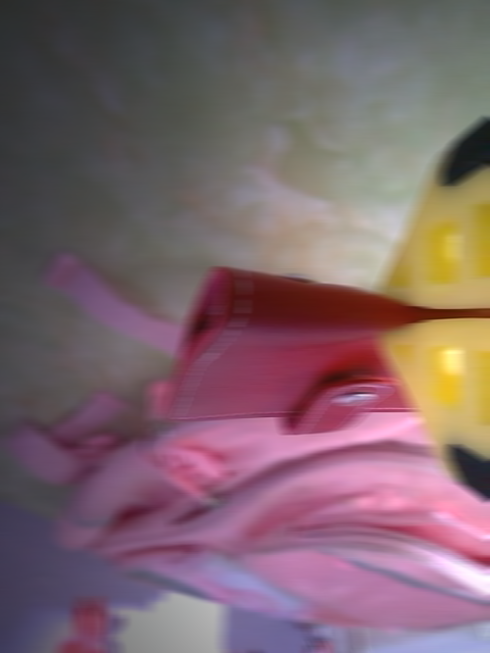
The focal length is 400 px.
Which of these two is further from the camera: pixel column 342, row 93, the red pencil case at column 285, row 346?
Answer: Pixel column 342, row 93.
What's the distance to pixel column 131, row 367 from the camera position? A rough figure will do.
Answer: Roughly 0.28 meters.
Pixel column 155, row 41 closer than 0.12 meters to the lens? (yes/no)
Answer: No.
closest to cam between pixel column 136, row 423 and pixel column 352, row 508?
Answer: Pixel column 352, row 508.
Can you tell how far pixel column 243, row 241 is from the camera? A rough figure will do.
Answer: Roughly 0.22 meters.
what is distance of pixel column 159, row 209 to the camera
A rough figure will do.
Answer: Roughly 0.21 meters.
